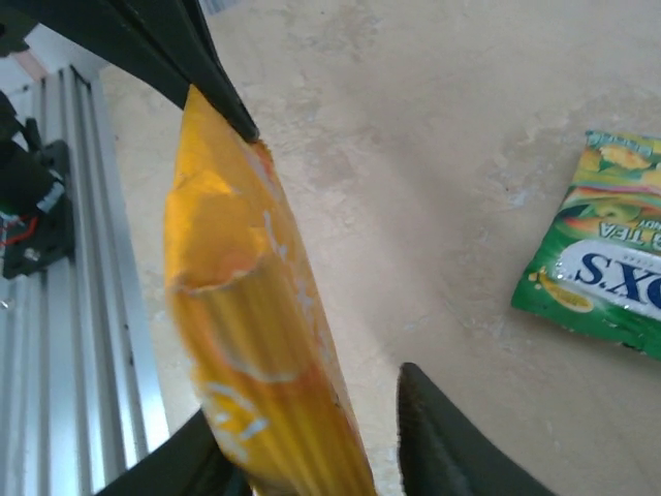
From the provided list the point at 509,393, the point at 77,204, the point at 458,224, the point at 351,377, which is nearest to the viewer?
the point at 509,393

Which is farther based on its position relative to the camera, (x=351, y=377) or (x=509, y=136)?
(x=509, y=136)

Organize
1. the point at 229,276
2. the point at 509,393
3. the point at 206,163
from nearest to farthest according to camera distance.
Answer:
the point at 229,276
the point at 206,163
the point at 509,393

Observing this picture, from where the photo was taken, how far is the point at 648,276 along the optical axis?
0.766 ft

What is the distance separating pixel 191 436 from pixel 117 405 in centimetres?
27.6

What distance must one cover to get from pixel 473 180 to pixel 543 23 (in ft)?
0.750

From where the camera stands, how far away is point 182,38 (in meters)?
0.120

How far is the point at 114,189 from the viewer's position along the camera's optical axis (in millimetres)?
436

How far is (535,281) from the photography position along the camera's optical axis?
257 mm

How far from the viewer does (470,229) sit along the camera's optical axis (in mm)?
306

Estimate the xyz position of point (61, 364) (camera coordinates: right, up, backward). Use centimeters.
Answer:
(-21.5, -9.6, -32.5)

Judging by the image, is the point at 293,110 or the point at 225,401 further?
the point at 293,110

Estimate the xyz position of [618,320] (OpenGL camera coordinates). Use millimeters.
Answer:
(169, -44, -235)

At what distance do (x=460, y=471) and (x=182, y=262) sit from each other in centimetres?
5.2

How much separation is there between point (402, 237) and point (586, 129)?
0.588 feet

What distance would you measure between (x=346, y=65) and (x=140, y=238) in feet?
0.955

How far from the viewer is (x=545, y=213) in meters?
0.298

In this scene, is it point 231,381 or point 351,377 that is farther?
point 351,377

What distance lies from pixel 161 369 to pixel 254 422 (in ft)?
0.892

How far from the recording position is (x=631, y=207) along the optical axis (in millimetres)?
254

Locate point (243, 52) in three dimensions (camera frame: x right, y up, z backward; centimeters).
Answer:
(-11.3, 25.6, -53.7)

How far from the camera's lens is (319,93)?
1.462 feet

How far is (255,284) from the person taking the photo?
61 millimetres
